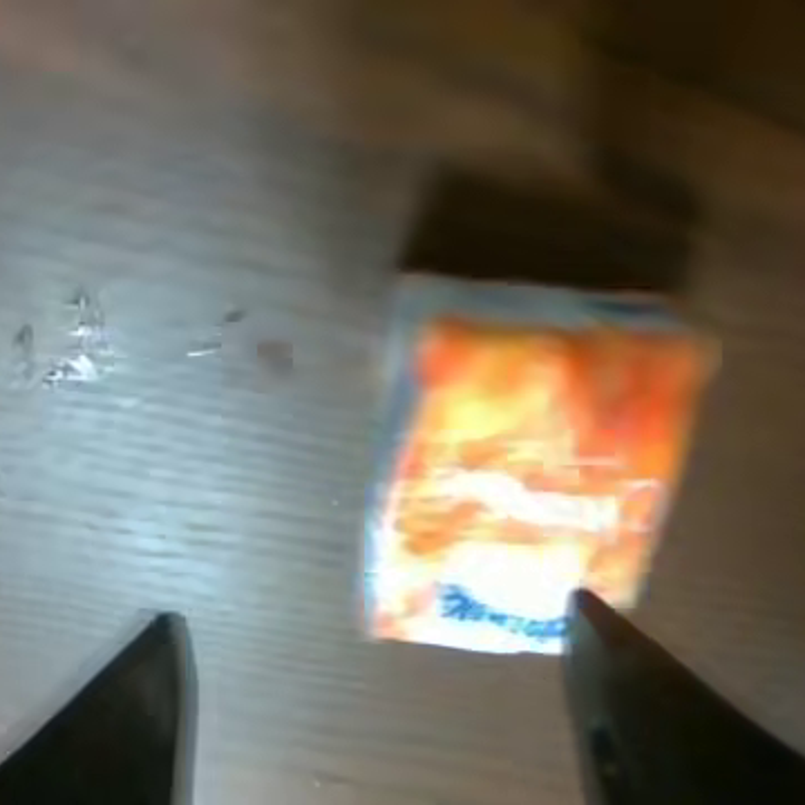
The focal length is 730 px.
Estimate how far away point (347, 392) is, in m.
0.153
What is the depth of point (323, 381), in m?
0.151
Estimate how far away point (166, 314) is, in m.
0.142
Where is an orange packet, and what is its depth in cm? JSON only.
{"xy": [544, 481], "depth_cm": 12.6}
